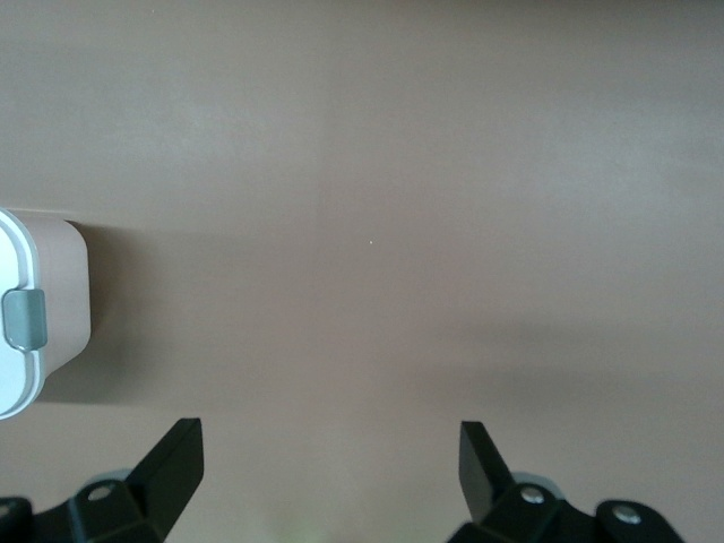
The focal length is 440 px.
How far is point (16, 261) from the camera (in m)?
0.445
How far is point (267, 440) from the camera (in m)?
0.640
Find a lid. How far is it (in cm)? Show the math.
Position in the image: (24, 333)
Endpoints: (23, 226), (23, 408)
Size in pixels = 408 - 226 = 182 px
Actual size ~ 19.7 cm
Distance = focal length * actual size / size in pixels = 440 * 19.7 / 182 = 47.6 cm
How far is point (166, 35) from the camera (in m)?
0.553
